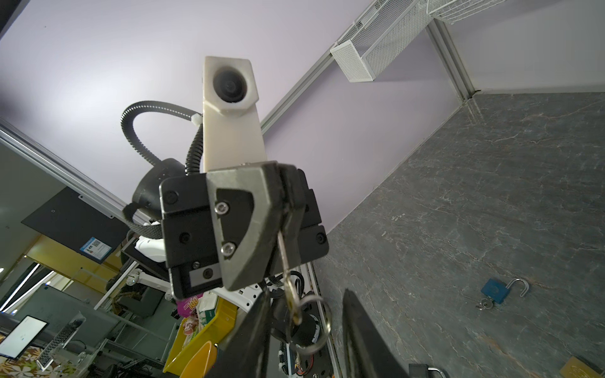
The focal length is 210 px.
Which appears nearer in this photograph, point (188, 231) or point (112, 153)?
point (188, 231)

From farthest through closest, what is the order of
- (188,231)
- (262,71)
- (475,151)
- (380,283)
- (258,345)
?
(262,71)
(475,151)
(380,283)
(188,231)
(258,345)

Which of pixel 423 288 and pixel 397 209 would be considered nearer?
pixel 423 288

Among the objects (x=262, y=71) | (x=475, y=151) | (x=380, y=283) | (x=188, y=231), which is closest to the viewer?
(x=188, y=231)

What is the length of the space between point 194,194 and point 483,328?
423 mm

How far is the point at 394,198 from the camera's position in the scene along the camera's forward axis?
2.003 feet

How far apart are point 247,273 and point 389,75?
2.329 ft

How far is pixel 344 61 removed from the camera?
1.796ft

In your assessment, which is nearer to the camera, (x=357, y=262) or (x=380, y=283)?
(x=380, y=283)

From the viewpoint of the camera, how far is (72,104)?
0.548m

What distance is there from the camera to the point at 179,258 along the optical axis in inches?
4.92

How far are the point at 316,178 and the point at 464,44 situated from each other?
1.839 ft

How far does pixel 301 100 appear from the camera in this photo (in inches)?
24.84

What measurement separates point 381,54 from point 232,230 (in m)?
0.513

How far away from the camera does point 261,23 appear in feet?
1.838

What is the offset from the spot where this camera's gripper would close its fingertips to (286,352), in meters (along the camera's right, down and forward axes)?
(-0.049, 0.350, 0.438)

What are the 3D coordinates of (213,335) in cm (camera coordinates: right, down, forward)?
(-32.1, 49.8, 73.5)

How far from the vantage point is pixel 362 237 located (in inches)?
23.72

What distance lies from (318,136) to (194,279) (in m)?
0.582

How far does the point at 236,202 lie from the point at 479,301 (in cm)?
41.4

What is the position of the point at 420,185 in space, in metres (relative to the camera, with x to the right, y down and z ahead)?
(0.309, 0.008, 0.574)

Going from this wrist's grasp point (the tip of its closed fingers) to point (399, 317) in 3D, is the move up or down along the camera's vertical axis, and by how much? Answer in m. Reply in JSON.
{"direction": "down", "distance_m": 0.190}

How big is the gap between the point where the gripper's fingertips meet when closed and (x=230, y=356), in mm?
41

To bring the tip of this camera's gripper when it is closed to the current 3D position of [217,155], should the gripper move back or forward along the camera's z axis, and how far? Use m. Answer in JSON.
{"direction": "forward", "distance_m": 0.053}

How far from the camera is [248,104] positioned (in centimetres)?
14.9

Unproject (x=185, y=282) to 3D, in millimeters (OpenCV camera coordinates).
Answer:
(-73, 58, 129)

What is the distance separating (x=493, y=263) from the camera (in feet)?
1.154
